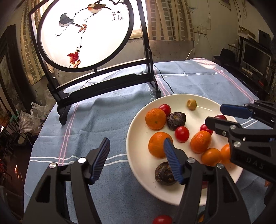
Question: Which one's nearer, point (60,74) or point (103,160)?
a. point (60,74)
b. point (103,160)
Answer: b.

Question: What's the distance to the blue striped tablecloth near (96,120) from the camera position?
a. 0.287m
b. 0.591m
Answer: a.

Question: Of point (74,73) and point (151,88), which has the smaller depth?
a. point (151,88)
b. point (74,73)
Answer: a.

Question: Taking 0.3m as the threshold, is point (146,188) beyond it from the camera?
a. No
b. Yes
Answer: a.

Question: Depth check: is point (162,77) in front of point (149,170) from the camera's point of view?
a. No
b. Yes
Answer: a.

Question: Distance of the blue striped tablecloth near (96,120) relative to point (74,73)?
a. 0.487m
b. 0.921m
Answer: b.

